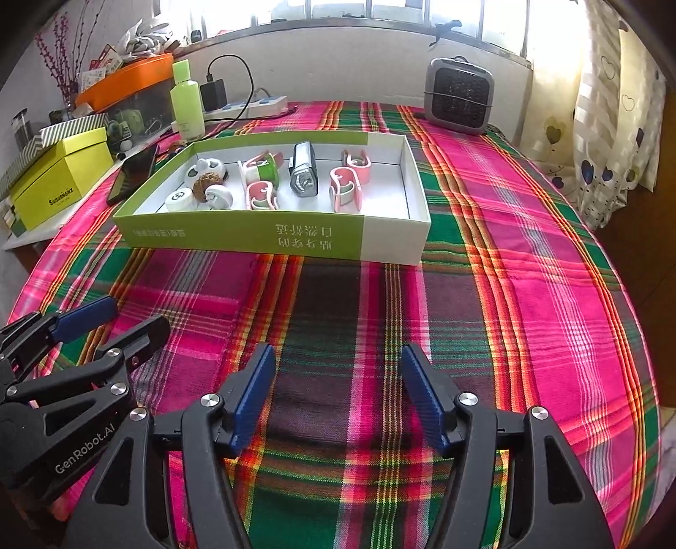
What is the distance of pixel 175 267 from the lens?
164 mm

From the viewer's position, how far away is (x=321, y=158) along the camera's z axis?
249 mm

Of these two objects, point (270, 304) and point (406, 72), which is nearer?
point (270, 304)

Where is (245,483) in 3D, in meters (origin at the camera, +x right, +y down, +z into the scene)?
(-0.039, 0.087, 0.084)

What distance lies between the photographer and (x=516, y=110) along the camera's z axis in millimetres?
452

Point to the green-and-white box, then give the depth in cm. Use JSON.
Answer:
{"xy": [237, 236], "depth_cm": 15.6}

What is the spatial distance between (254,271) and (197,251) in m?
0.06

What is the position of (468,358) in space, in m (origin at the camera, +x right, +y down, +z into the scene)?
(0.070, 0.039, 0.121)

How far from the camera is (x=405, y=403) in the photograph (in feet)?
0.36

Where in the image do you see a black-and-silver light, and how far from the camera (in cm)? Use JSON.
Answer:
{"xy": [303, 170], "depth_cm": 18.7}

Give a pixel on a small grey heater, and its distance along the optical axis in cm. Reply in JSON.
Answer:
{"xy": [460, 96], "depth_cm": 30.5}

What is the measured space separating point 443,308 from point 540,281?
93 millimetres

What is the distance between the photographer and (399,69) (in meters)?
0.45

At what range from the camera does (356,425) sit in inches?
4.06

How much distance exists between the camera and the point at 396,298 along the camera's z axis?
0.479ft

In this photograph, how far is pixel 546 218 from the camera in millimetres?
204

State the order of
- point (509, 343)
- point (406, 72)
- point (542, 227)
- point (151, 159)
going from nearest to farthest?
point (509, 343)
point (542, 227)
point (151, 159)
point (406, 72)

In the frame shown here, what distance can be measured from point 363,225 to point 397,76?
0.58 m

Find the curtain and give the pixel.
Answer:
(612, 139)

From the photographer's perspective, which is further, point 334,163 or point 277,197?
point 334,163

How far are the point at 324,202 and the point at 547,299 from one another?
0.616 feet
